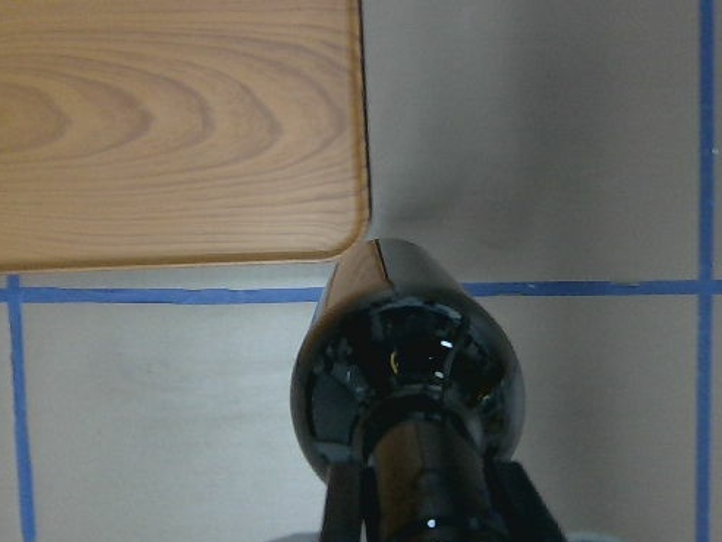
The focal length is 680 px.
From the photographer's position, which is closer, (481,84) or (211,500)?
(481,84)

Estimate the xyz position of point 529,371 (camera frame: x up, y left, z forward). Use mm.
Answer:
(-70, -118, 474)

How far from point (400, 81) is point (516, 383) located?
30.1 centimetres

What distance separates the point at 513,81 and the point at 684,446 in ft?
0.923

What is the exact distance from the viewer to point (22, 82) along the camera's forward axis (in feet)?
1.556

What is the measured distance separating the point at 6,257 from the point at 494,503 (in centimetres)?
44.6

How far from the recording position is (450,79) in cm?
45.9

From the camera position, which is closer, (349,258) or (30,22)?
(349,258)

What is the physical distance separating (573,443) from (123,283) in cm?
33.7

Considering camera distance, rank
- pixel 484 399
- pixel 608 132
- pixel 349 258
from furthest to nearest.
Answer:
pixel 608 132 → pixel 349 258 → pixel 484 399

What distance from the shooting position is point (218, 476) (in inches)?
19.40

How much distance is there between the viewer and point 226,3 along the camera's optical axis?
461 millimetres

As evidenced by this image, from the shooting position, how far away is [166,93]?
468 millimetres

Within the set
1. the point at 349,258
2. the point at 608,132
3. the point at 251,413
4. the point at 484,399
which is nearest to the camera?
the point at 484,399

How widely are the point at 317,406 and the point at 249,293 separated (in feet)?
0.934

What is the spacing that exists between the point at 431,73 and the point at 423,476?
1.200 ft

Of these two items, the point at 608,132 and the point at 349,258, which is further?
the point at 608,132

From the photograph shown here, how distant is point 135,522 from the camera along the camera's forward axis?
0.499 metres

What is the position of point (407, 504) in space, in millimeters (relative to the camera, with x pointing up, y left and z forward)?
(-46, -9, 134)

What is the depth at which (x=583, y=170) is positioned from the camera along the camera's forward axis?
0.460 meters

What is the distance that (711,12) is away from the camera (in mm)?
446

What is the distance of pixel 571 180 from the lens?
18.14 inches

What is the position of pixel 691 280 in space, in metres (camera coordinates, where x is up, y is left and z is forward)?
(-0.007, -0.228, 0.462)
